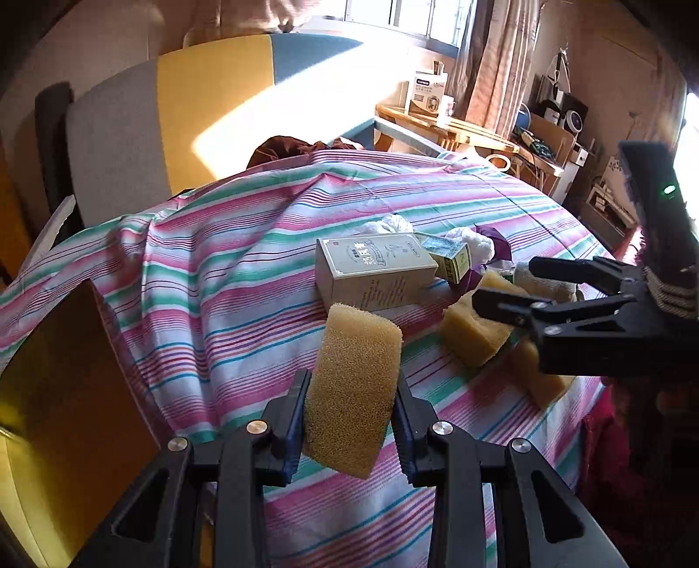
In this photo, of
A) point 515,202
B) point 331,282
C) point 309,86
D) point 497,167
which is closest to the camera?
point 331,282

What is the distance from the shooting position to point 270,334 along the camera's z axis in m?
0.216

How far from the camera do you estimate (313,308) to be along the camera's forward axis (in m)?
0.240

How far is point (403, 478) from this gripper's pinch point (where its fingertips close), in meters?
0.092

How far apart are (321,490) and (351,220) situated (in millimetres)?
306

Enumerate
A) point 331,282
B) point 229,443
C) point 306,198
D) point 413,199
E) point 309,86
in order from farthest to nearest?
1. point 309,86
2. point 413,199
3. point 306,198
4. point 331,282
5. point 229,443

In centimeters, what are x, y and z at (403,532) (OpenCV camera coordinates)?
(3.6, 14.6, 12.4)

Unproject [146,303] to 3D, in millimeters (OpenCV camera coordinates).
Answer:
(-191, -2, 203)

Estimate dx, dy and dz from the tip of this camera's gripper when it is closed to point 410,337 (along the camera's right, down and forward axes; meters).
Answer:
(0.055, -0.007, 0.101)

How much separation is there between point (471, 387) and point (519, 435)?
6.4 centimetres

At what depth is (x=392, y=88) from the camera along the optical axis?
3.250 feet

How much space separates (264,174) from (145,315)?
250 mm

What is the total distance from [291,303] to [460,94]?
5.422 feet

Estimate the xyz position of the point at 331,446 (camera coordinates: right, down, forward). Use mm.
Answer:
(-6, 52, 90)

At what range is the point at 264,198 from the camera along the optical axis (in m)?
0.343

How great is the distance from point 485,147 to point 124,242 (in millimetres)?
1189

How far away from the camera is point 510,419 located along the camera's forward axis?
181mm

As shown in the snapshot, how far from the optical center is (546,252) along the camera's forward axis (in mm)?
368

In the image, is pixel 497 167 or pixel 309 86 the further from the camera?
pixel 497 167

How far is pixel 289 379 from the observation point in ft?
0.629

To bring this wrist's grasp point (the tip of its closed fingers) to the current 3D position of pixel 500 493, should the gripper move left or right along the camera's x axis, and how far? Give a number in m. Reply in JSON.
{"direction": "right", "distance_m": 0.044}

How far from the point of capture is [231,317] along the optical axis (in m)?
0.220

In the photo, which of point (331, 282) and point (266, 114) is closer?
point (331, 282)

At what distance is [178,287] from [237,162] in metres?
0.706

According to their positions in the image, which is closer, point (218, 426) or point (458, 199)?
point (218, 426)

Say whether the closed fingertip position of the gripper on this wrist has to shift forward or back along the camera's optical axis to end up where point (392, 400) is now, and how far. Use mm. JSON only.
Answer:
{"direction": "back", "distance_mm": 36}

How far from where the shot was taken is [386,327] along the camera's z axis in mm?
106
